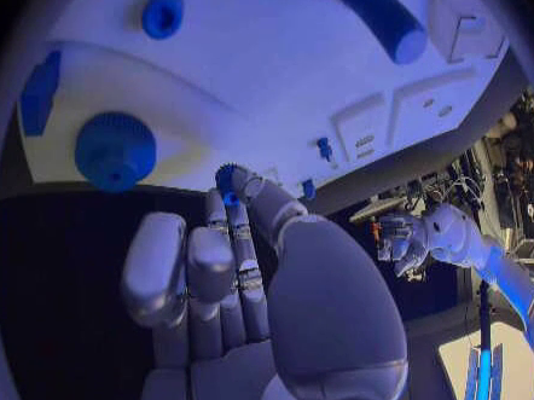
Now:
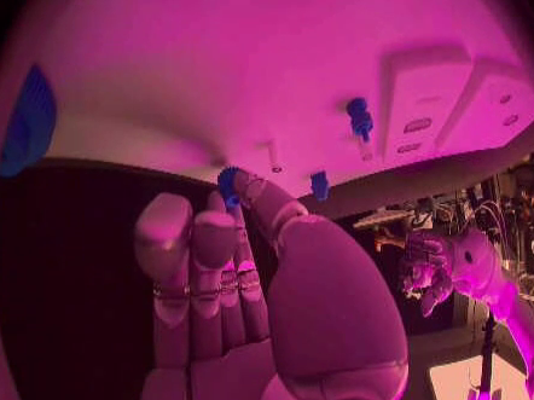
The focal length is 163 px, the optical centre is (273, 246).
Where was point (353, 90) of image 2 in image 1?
[317, 135]
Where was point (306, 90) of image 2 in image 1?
[292, 142]
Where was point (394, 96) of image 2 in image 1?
[341, 134]
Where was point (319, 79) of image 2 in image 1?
[298, 136]
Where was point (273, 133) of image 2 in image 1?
[275, 164]
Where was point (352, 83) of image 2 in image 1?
[316, 133]
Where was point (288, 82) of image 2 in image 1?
[282, 141]
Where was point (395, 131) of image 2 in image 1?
[350, 148]
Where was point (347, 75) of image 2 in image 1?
[312, 131]
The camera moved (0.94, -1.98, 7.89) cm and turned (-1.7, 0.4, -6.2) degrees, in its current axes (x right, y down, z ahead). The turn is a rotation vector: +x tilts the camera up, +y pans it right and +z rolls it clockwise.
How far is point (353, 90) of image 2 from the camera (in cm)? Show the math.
Same point in image 1: (317, 135)
Lens distortion: too large to triangulate
Depth by eye ~ 6.9 cm
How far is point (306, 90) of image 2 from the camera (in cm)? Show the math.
Same point in image 1: (292, 142)
Lens distortion: too large to triangulate
Depth by eye ~ 7.0 cm
